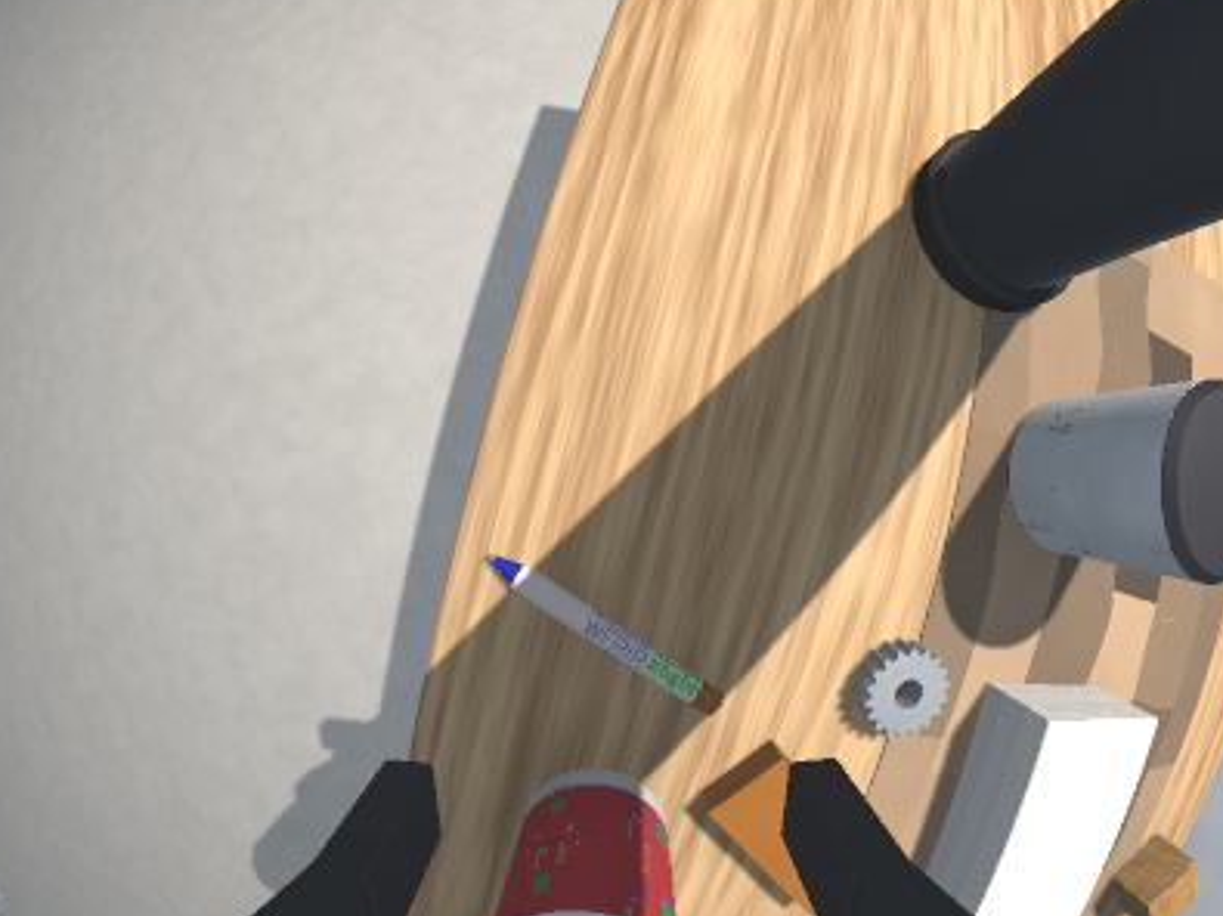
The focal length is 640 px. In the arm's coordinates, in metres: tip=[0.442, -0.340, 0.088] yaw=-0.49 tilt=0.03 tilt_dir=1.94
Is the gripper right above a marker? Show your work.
Marker: at (611, 635)
Where the gripper would land: (621, 595)
Offset right in the image ≈ -0.005 m
Offset up in the image ≈ -0.015 m
Image right, in the arm's axes = (cos(yaw), sin(yaw)) = (cos(-0.49), sin(-0.49)) = (0.882, -0.471)
Image up, in the arm's axes = (-sin(yaw), cos(yaw)) = (0.471, 0.882)
Move = offset right × image right + offset up × image up = -0.005 × (0.882, -0.471) + (-0.015) × (0.471, 0.882) = (-0.011, -0.011) m
Target = tip + move = (0.442, -0.340) + (-0.011, -0.011) = (0.431, -0.351) m
Distance to move = √((-0.011)² + (-0.011)²) = 0.016 m
Lined up (within 0.02 m)? 0.016 < 0.02, so yes
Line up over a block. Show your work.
Block: at (757, 815)
Where the gripper would land: (621, 595)
Offset right in the image ≈ 0.059 m
Offset up in the image ≈ -0.096 m
Image right, in the arm's axes = (cos(yaw), sin(yaw)) = (cos(-0.49), sin(-0.49)) = (0.882, -0.471)
Image up, in the arm's axes = (-sin(yaw), cos(yaw)) = (0.471, 0.882)
Move = offset right × image right + offset up × image up = 0.059 × (0.882, -0.471) + (-0.096) × (0.471, 0.882) = (0.007, -0.112) m
Target = tip + move = (0.442, -0.340) + (0.007, -0.112) = (0.449, -0.452) m
Distance to move = √(0.007² + (-0.112)²) = 0.112 m
Lined up before the move (within 0.02 m)? 0.112 ≥ 0.02, so no
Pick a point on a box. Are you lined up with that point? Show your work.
Box: at (1038, 809)
Where the gripper would land: (621, 595)
Offset right in the image ≈ 0.183 m
Offset up in the image ≈ -0.093 m
Image right, in the arm's axes = (cos(yaw), sin(yaw)) = (cos(-0.49), sin(-0.49)) = (0.882, -0.471)
Image up, in the arm's axes = (-sin(yaw), cos(yaw)) = (0.471, 0.882)
Move = offset right × image right + offset up × image up = 0.183 × (0.882, -0.471) + (-0.093) × (0.471, 0.882) = (0.118, -0.168) m
Target = tip + move = (0.442, -0.340) + (0.118, -0.168) = (0.560, -0.508) m
Distance to move = √(0.118² + (-0.168)²) = 0.205 m
Lined up (within 0.02 m)? 0.205 ≥ 0.02, so no
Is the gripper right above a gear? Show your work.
Gear: at (911, 694)
Where the gripper would land: (621, 595)
Offset right in the image ≈ 0.131 m
Offset up in the image ≈ -0.048 m
Image right, in the arm's axes = (cos(yaw), sin(yaw)) = (cos(-0.49), sin(-0.49)) = (0.882, -0.471)
Image up, in the arm's axes = (-sin(yaw), cos(yaw)) = (0.471, 0.882)
Move = offset right × image right + offset up × image up = 0.131 × (0.882, -0.471) + (-0.048) × (0.471, 0.882) = (0.093, -0.104) m
Target = tip + move = (0.442, -0.340) + (0.093, -0.104) = (0.535, -0.444) m
Distance to move = √(0.093² + (-0.104)²) = 0.140 m
Lined up (within 0.02 m)? 0.140 ≥ 0.02, so no
